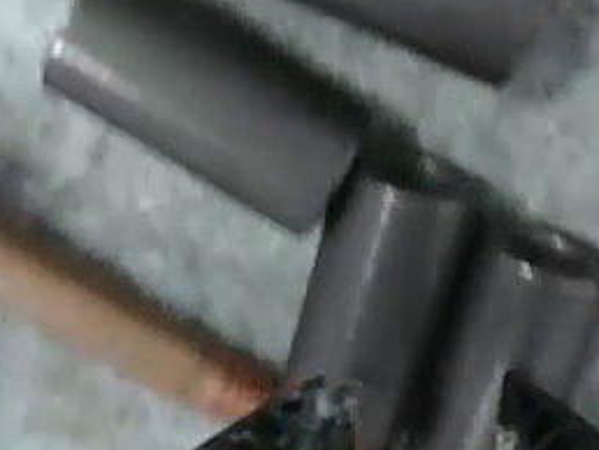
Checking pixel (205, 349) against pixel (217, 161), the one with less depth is pixel (217, 161).
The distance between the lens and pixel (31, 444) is 15.1cm.
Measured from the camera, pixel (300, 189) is 11.6cm away.
